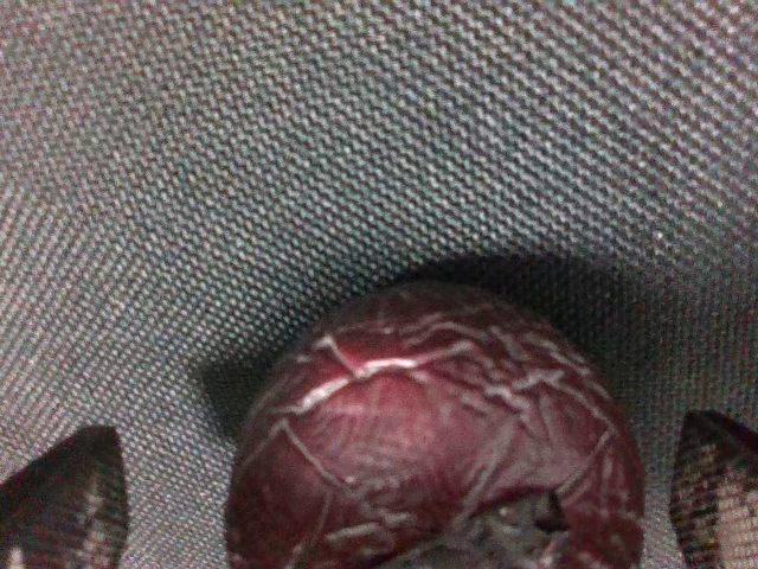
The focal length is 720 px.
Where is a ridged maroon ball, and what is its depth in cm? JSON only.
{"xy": [430, 406], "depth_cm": 8.4}
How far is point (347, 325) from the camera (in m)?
0.094
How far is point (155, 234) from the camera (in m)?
0.119
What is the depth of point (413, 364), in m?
0.086
